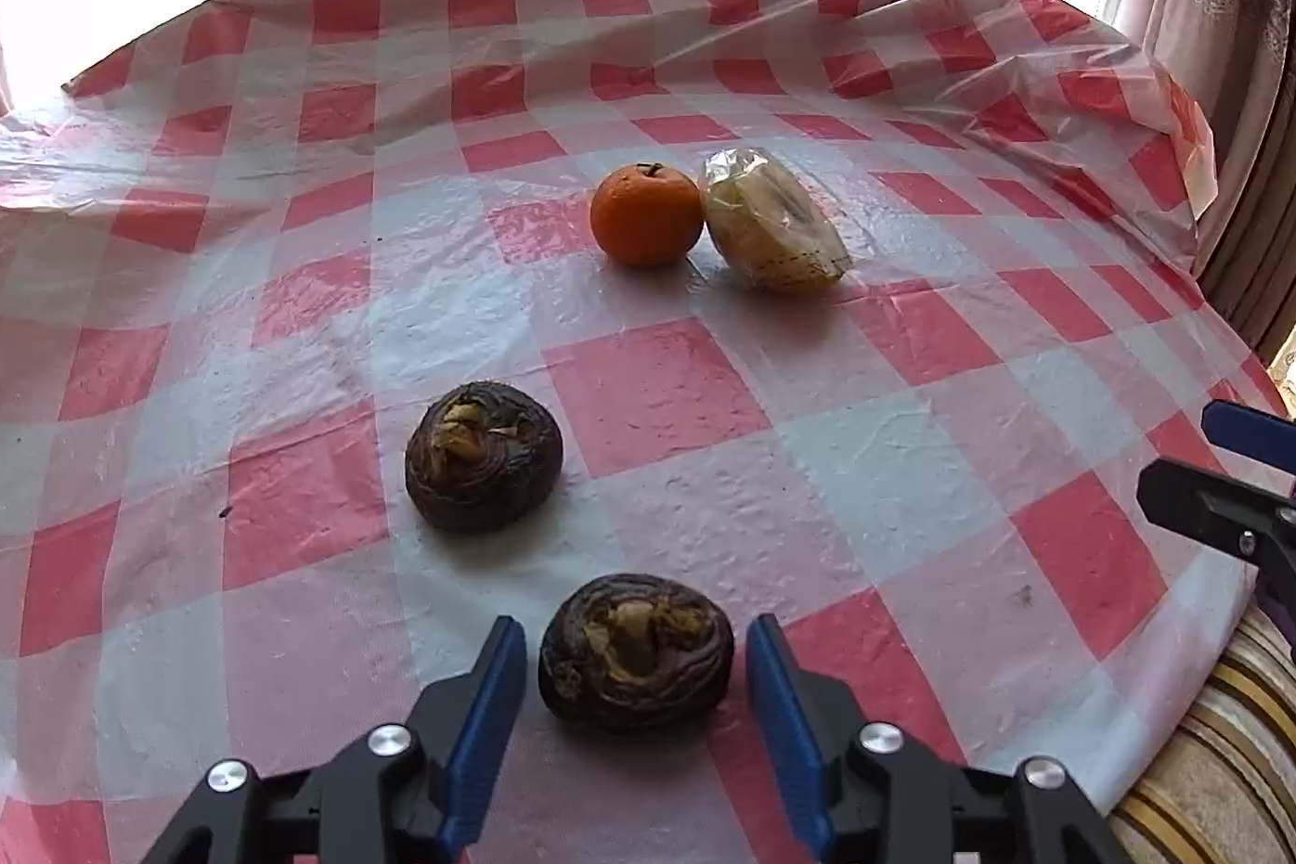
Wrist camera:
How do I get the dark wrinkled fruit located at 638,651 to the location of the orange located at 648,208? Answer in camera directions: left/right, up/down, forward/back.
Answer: right by 4 mm, up by 133 mm and forward by 83 mm
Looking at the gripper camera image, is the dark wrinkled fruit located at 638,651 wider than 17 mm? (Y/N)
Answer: Y
